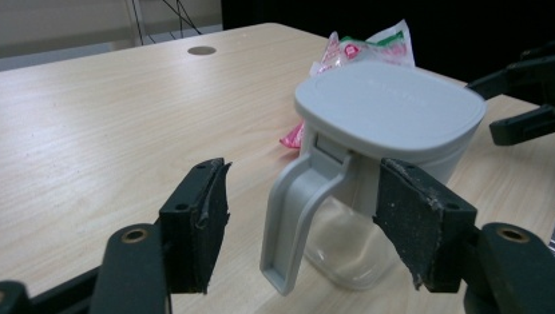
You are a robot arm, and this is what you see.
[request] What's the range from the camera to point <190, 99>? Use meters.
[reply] 0.369 m
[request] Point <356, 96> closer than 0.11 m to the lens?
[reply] No
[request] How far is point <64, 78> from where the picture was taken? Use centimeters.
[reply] 40.1 cm
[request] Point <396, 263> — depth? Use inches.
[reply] 7.7 in
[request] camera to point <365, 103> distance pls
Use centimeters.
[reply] 13.2 cm
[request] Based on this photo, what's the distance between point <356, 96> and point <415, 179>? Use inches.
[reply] 2.6 in
